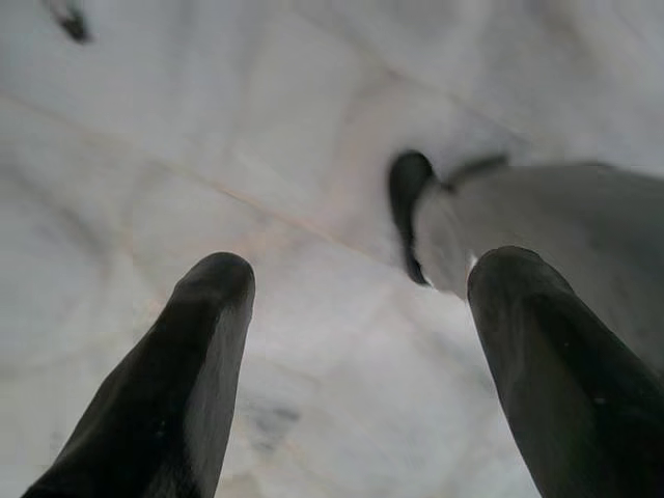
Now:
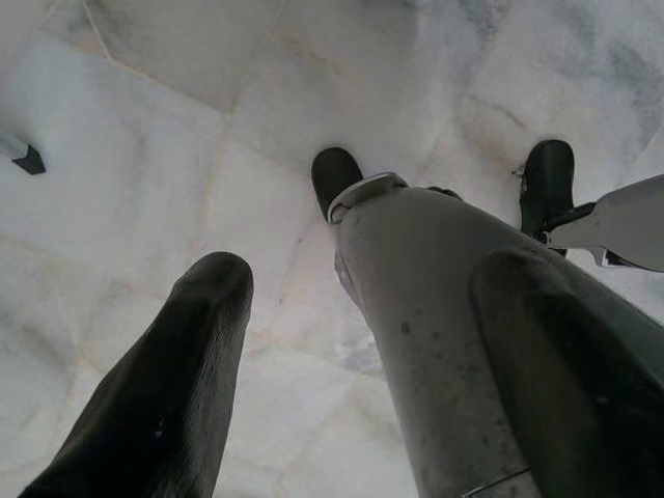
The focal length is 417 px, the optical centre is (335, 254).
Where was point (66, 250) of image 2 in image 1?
[107, 126]
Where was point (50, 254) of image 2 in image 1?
[91, 131]
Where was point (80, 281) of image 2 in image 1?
[120, 161]
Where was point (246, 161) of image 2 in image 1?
[294, 27]
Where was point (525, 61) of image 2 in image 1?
out of view
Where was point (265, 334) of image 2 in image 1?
[308, 221]
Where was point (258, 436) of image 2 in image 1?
[299, 337]
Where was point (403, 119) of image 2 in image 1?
out of view
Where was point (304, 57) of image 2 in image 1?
out of view
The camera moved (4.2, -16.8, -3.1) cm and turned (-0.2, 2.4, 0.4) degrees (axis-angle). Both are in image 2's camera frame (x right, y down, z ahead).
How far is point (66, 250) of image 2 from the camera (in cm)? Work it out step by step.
Match in image 1: (107, 126)
Lens distortion: small
Without the rotation = (107, 126) rotated by (0.2, -2.4, -0.4) degrees = (83, 123)
Shift in y = 123 − 250 = -127 px
Pixels from centre = 123 − 254 = -131 px
Depth = (focal length × move down − pixels from centre × move ahead) ÷ shift = (417 × (-16.8) − (-131) × (-3.1)) ÷ (-127) = (-7005.6 − 406.1) ÷ (-127) = -7411.7 ÷ (-127) = 58.4 cm
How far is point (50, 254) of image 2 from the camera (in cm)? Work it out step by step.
Match in image 1: (91, 131)
Lens distortion: small
Without the rotation = (91, 131) rotated by (0.2, -2.4, -0.4) degrees = (66, 128)
Shift in y = 128 − 254 = -126 px
Pixels from centre = 128 − 254 = -126 px
Depth = (focal length × move down − pixels from centre × move ahead) ÷ shift = (417 × (-16.8) − (-126) × (-3.1)) ÷ (-126) = (-7005.6 − 390.6) ÷ (-126) = -7396.2 ÷ (-126) = 58.7 cm
